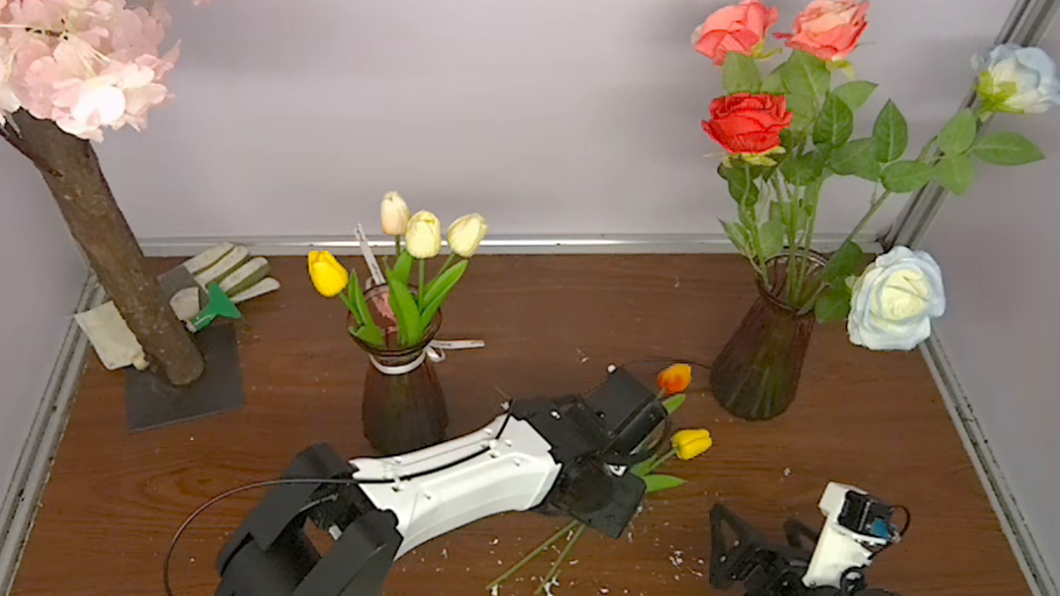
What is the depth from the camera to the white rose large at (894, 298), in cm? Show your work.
Opposite edges: (894, 246), (894, 350)
True span ≈ 8.9 cm
Span in the image = 350 − 246 = 104 px
Focal length ≈ 840 px
Depth = focal length × true span / span in the image = 840 × 8.9 / 104 = 71.9 cm
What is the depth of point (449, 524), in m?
0.60
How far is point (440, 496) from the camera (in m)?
0.58
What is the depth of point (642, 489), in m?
0.83
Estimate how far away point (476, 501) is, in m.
0.60
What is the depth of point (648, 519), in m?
0.96
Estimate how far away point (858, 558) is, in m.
0.71
